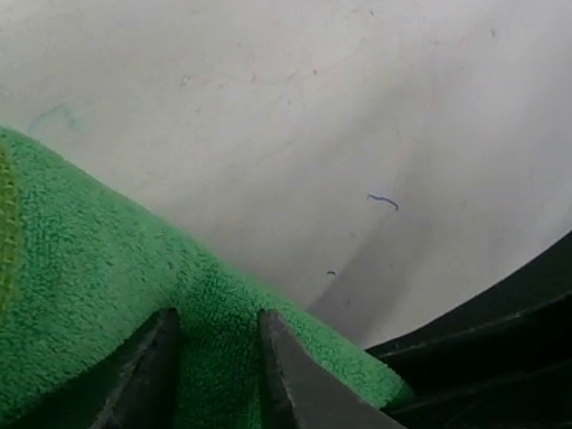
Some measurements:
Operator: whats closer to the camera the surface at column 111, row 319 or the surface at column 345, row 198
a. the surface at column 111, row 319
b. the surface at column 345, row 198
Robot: a. the surface at column 111, row 319
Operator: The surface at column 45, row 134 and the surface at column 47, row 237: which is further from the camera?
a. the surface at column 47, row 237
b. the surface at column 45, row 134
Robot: b. the surface at column 45, row 134
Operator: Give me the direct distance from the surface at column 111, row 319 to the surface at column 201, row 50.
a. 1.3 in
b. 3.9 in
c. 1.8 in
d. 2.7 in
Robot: b. 3.9 in
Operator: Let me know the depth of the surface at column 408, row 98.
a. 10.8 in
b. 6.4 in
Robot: a. 10.8 in
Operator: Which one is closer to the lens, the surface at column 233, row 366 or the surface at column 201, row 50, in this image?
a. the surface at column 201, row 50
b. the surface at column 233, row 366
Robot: b. the surface at column 233, row 366
